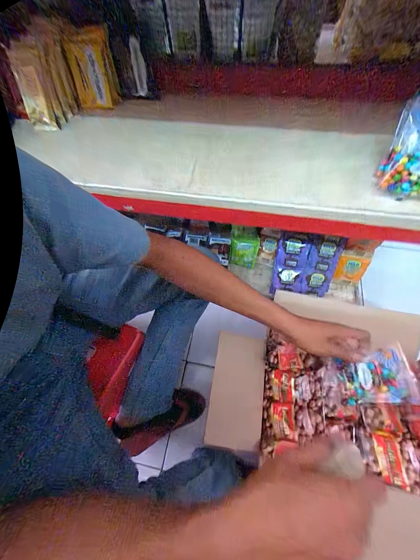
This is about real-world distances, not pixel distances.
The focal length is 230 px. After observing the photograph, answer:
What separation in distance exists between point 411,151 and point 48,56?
0.758m

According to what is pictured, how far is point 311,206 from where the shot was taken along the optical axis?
39.9 cm

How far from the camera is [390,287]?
104.1cm

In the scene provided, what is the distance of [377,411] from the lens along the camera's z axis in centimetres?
51.0

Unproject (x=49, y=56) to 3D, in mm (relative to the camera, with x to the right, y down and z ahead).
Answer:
(-361, -503, 510)

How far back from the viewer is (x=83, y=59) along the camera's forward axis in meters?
0.529

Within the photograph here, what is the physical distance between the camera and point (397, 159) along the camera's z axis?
0.374 m

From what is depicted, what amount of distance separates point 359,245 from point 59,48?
911 millimetres

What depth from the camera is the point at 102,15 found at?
522mm

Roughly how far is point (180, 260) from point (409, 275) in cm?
110.2

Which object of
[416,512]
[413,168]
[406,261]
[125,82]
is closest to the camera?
[413,168]

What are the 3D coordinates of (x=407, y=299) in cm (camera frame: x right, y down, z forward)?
(88.4, 8.5, 101.3)

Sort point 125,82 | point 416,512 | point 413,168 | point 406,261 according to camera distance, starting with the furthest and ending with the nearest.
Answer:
point 406,261 → point 125,82 → point 416,512 → point 413,168

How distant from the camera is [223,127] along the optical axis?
535 millimetres

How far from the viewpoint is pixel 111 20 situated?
0.523 meters

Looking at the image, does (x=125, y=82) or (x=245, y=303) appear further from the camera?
(x=125, y=82)

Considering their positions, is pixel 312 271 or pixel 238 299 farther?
pixel 312 271

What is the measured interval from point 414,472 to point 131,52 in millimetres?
1134

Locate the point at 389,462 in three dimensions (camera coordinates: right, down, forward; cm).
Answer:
(37.3, 37.9, 46.9)

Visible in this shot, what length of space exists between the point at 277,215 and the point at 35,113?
0.613m

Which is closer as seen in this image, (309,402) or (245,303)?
(245,303)

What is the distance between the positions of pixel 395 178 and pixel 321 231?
0.137 metres

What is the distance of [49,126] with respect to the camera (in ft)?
1.810
